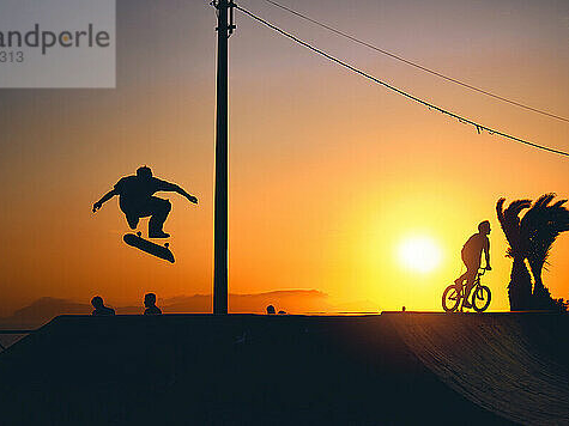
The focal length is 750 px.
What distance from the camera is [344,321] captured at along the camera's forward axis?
11.7 meters

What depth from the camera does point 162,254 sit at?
14.8m

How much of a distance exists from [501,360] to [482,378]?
1.51 m

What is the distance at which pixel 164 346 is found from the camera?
35.7 feet

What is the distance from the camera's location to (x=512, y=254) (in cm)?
2462

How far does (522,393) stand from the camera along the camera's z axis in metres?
12.5

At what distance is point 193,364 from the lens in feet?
34.7

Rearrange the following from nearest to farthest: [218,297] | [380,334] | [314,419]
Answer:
[314,419] < [380,334] < [218,297]

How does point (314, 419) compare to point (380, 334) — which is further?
point (380, 334)

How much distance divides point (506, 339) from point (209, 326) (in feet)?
21.1

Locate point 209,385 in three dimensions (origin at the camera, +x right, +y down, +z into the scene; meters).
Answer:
(-1.03, 2.36, 10.24)

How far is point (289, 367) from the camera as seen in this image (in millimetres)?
10664

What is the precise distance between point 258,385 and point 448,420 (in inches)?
104

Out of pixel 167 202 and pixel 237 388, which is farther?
pixel 167 202

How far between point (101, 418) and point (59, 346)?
1814 mm

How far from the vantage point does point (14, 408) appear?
32.7 feet

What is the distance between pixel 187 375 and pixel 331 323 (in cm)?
247

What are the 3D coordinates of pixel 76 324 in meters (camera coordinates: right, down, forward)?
(-3.15, 1.69, 11.39)

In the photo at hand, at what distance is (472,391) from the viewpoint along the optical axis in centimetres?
1108

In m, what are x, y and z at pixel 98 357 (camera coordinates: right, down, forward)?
(-2.66, 2.07, 10.79)

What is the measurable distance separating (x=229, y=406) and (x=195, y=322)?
1.56 metres

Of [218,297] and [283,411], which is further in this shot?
[218,297]

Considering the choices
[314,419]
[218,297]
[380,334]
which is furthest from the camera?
[218,297]
